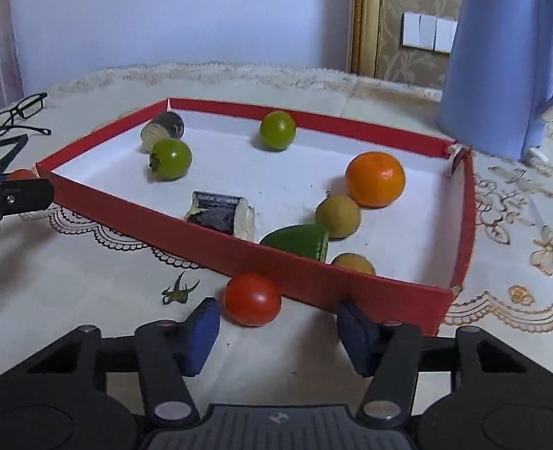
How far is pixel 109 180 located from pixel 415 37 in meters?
0.817

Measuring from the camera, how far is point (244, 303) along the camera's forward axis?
0.160m

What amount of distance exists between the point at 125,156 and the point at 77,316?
0.202m

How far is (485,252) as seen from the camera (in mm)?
212

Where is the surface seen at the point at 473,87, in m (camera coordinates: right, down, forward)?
(0.223, -0.155, 0.338)

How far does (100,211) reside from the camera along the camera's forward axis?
221 mm

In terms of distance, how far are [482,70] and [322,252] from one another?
1.021ft

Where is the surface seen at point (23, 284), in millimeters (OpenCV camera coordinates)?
(-162, 39, 184)

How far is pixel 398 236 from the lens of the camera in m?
0.226

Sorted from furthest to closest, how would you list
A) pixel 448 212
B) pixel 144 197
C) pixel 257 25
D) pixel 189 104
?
pixel 257 25 → pixel 189 104 → pixel 144 197 → pixel 448 212

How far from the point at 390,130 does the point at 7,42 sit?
56.33 inches

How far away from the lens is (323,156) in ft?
1.035

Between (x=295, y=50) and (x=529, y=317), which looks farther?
(x=295, y=50)

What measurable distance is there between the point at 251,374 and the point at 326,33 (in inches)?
37.95

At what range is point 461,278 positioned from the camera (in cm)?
14.9

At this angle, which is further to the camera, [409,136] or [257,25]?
[257,25]

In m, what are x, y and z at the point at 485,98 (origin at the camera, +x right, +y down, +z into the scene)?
(0.233, -0.140, 0.330)

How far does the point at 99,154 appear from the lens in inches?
12.12

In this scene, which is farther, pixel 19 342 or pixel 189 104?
pixel 189 104

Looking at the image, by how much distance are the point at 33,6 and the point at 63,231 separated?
1.254m

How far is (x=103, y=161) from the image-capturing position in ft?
1.027

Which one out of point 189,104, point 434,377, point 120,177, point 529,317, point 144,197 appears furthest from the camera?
point 189,104

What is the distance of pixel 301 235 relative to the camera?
0.606 ft
